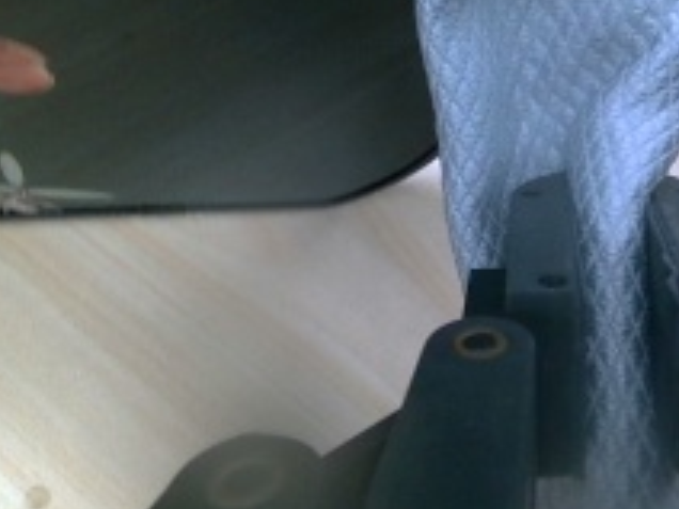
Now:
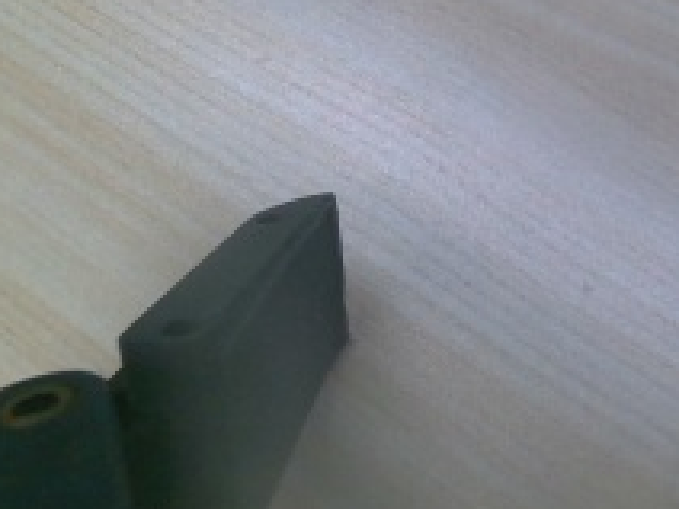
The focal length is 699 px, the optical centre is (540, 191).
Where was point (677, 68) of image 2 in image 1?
out of view
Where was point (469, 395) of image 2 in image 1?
out of view
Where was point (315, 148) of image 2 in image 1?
out of view
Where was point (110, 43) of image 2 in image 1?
out of view
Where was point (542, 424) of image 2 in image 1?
out of view
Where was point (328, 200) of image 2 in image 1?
on the gripper
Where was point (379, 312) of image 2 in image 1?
out of view
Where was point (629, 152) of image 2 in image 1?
out of view
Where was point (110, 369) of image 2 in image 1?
on the gripper
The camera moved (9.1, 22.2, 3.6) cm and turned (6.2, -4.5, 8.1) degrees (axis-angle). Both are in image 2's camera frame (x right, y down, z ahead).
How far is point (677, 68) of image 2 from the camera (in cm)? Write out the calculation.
Match in image 1: out of view, so can't triangulate
Depth by eye ≈ 12.1 cm
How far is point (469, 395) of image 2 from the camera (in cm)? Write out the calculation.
Match in image 1: out of view, so can't triangulate
Depth by eye ≈ 10.2 cm
